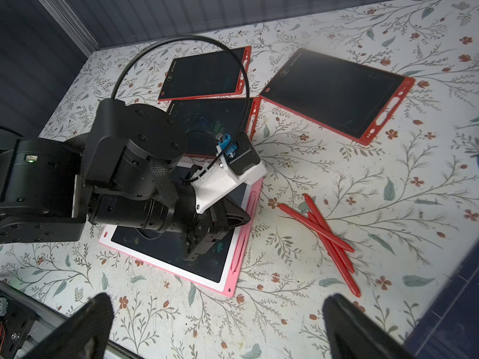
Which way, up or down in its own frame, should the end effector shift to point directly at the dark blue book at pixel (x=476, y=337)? down
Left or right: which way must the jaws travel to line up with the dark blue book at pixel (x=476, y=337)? right
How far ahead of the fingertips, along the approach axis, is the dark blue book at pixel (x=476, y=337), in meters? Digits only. 0.069
